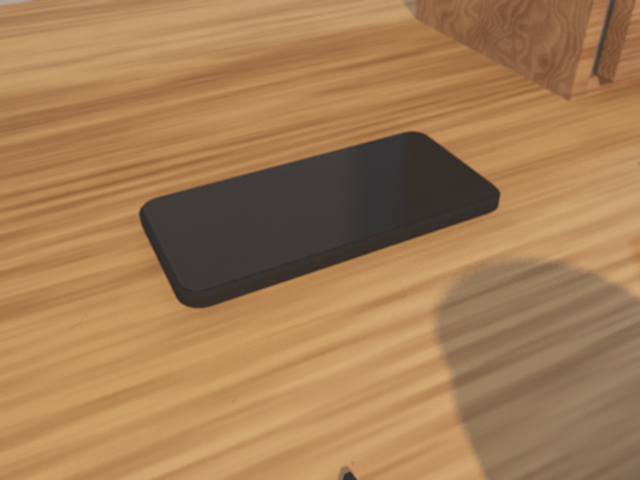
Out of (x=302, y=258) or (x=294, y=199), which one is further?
(x=294, y=199)

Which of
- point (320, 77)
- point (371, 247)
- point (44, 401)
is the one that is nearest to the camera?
point (44, 401)

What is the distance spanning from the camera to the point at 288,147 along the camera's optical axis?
32.2 centimetres

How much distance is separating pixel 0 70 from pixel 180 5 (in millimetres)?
153

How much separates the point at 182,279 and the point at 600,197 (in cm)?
18.3

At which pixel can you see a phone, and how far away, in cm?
(309, 215), 26.1 cm

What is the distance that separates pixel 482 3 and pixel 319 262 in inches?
9.58

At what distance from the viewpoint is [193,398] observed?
0.199m

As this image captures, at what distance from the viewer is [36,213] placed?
10.98 inches

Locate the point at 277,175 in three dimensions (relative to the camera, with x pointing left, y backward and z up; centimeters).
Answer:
(1.9, -28.5, 2.8)

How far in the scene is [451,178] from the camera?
11.09 inches

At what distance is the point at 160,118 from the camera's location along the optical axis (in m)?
0.349

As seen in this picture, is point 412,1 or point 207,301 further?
point 412,1

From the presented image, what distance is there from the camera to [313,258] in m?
0.240

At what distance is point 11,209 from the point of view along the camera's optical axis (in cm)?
28.2

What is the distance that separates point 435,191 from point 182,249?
0.354 feet

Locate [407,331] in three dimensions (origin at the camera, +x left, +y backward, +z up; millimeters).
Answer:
(-30, -220, -31)

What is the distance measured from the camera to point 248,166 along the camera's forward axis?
308mm
